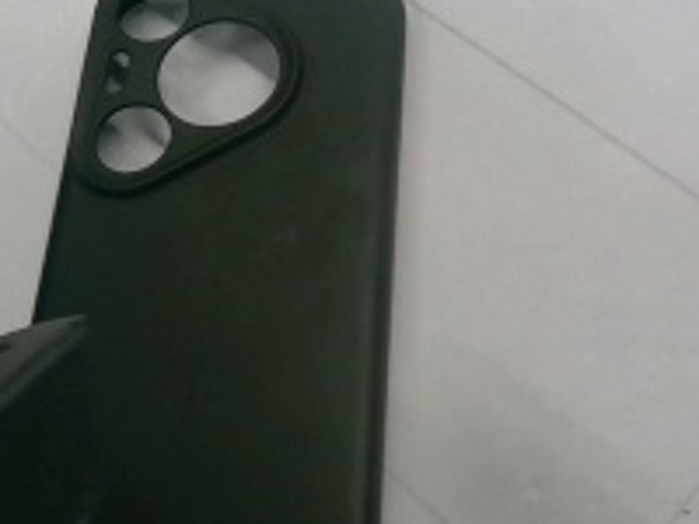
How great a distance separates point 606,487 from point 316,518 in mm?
59

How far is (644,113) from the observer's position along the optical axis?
0.590ft

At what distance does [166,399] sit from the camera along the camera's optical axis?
0.157 meters

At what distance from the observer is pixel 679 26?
0.615 ft

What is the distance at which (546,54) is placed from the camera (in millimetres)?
189

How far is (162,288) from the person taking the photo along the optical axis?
0.543 feet

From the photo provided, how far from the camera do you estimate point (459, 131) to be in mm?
184

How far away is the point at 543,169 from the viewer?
0.177m

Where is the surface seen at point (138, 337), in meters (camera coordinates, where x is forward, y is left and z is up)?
(0.162, 0.044, -0.016)

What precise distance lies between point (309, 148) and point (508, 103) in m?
0.050

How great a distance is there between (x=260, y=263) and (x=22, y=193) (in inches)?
2.68

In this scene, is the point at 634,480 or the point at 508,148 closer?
the point at 634,480

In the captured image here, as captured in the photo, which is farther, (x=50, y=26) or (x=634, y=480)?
(x=50, y=26)

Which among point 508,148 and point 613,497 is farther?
point 508,148

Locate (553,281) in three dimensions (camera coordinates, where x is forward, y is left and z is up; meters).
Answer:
(0.167, -0.046, -0.004)

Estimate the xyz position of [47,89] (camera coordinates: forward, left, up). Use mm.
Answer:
(202, 77, 44)

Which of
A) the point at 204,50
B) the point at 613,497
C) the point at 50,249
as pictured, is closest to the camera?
the point at 613,497

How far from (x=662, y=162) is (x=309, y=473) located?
107mm

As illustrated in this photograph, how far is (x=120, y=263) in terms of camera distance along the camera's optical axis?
0.169 meters

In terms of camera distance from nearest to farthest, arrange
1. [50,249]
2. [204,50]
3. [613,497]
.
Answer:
1. [613,497]
2. [50,249]
3. [204,50]

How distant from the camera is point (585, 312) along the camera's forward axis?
164mm

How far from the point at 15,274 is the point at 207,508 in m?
0.077

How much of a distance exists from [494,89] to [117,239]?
96 mm
